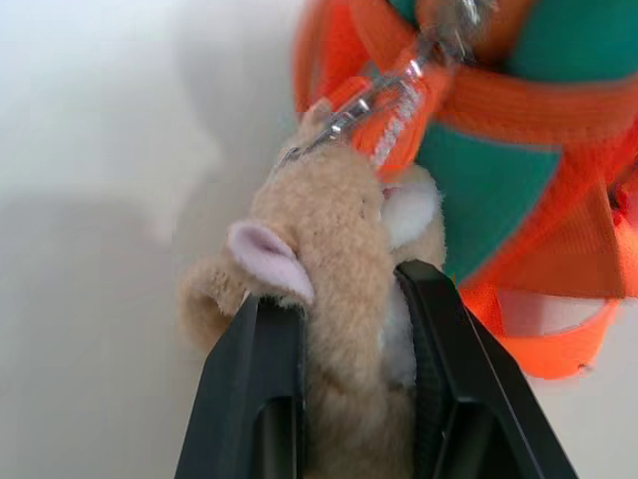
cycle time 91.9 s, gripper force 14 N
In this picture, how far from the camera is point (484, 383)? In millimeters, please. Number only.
62
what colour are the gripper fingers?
The gripper fingers are black.
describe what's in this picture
A gripper is holding a small beige plush animal with a metal clasp at its top, next to an orange and green fabric item on a pale surface.
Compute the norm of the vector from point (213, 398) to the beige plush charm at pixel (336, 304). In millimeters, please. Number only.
23
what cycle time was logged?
The logged cycle time was 91.9 s.
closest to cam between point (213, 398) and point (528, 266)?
point (213, 398)
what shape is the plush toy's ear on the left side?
It's a rounded oval, a bit like a petal.
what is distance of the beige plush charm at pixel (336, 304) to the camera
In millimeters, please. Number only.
70
